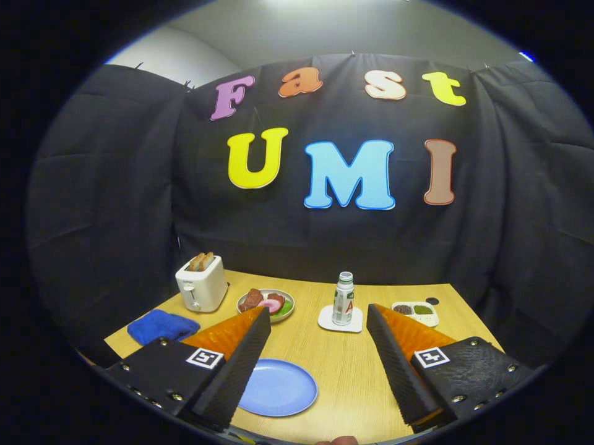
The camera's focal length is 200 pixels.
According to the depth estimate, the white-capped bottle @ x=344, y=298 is 50.1 centimeters from the camera.
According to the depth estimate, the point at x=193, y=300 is 55.2 centimeters from the camera.
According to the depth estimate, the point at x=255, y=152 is 93.0 centimeters from the camera.
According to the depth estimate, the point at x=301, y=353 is 39.6 centimeters from the camera.
